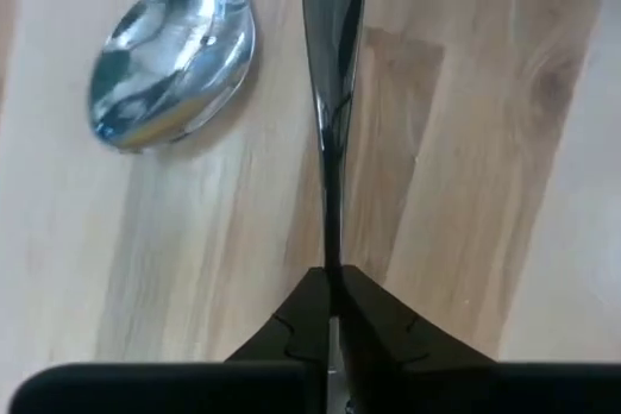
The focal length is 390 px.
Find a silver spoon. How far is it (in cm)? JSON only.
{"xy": [175, 57], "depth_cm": 10.2}
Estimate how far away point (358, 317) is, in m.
0.078
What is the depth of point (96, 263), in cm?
12.2
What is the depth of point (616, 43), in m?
0.119
